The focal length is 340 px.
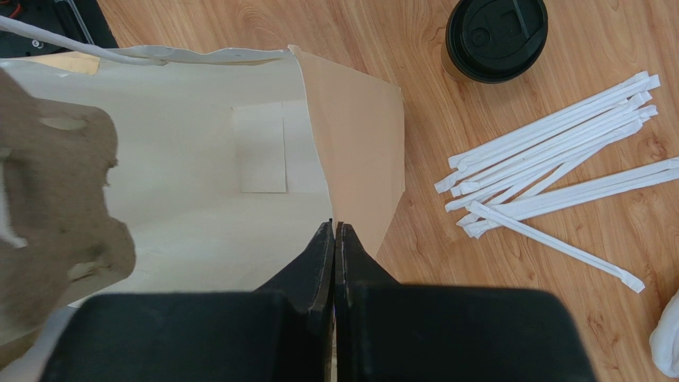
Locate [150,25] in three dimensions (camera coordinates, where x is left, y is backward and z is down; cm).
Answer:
(22.8, -41.9, -20.3)

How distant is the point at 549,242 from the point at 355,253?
412 millimetres

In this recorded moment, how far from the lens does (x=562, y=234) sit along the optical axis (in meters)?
0.42

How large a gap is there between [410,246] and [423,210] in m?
0.05

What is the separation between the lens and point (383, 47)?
1.333 ft

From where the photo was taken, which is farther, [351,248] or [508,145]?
[508,145]

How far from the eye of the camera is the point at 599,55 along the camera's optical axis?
393 millimetres

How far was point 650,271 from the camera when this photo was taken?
0.43m

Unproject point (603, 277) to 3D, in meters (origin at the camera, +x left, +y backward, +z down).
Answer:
(-0.342, -0.431, 0.112)

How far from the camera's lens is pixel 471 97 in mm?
409

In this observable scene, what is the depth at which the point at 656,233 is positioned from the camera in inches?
16.51

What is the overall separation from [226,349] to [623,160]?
1.717 feet

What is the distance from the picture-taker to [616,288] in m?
0.43

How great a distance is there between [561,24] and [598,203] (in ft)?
0.72

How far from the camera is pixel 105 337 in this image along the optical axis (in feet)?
0.10

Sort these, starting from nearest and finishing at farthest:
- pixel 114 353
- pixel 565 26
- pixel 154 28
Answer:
pixel 114 353 < pixel 565 26 < pixel 154 28

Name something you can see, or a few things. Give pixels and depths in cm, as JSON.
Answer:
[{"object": "brown paper bag", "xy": [239, 159], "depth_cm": 39.7}, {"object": "takeout coffee", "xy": [494, 35], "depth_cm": 30.1}]

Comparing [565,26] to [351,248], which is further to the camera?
[565,26]
